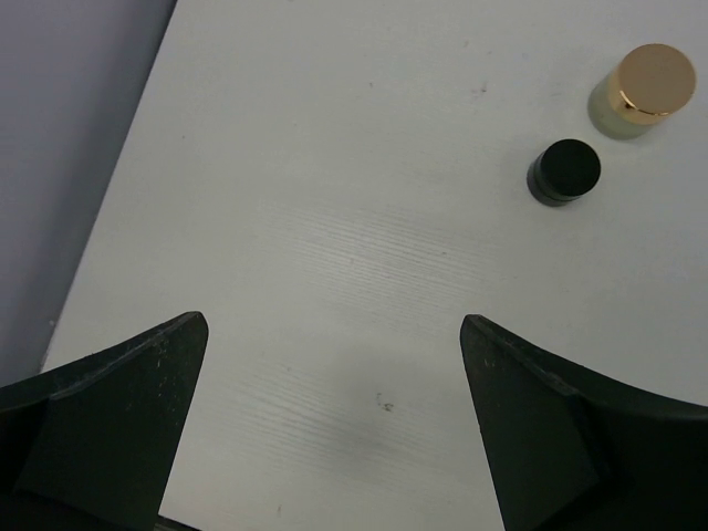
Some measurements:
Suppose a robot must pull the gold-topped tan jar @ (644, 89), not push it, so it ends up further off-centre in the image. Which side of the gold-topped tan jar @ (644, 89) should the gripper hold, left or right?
right

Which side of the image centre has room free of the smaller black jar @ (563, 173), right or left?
left

